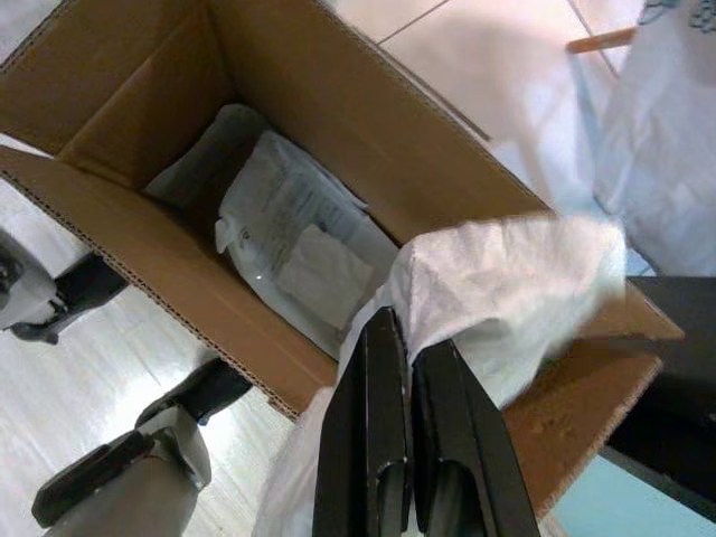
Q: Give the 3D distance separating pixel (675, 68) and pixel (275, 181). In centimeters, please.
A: About 42.4 centimeters.
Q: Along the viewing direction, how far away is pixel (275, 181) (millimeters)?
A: About 487 millimeters.
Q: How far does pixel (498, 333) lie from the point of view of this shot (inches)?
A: About 3.7 inches.
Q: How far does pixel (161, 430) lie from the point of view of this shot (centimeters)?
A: About 39.3 centimeters.
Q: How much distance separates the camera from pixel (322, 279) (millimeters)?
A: About 509 millimeters.
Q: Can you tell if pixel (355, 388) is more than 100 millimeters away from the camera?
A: No.
